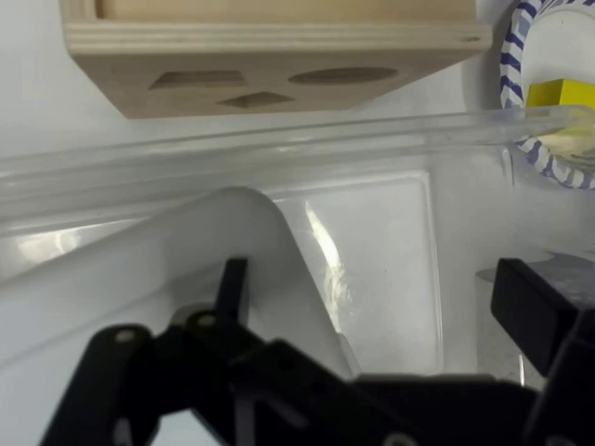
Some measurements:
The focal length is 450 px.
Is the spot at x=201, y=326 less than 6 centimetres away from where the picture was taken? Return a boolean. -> False
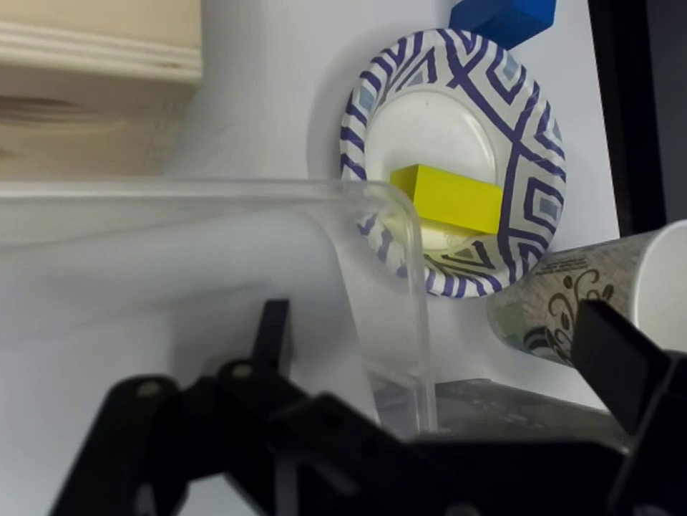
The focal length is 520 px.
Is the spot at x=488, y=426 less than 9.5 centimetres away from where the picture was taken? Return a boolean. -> False
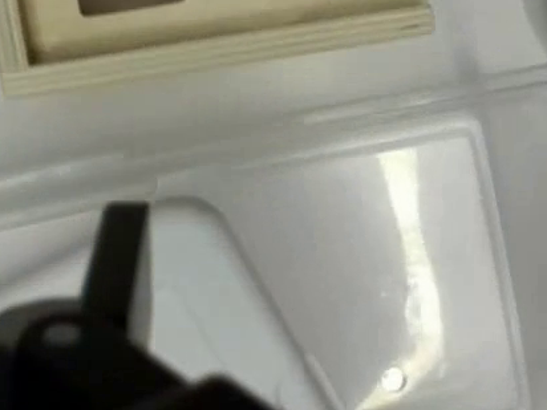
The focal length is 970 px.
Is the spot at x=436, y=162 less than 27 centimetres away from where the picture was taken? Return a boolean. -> False
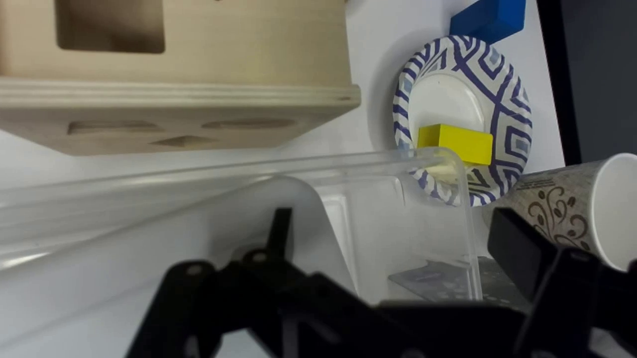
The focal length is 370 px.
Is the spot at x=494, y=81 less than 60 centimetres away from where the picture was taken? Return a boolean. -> True
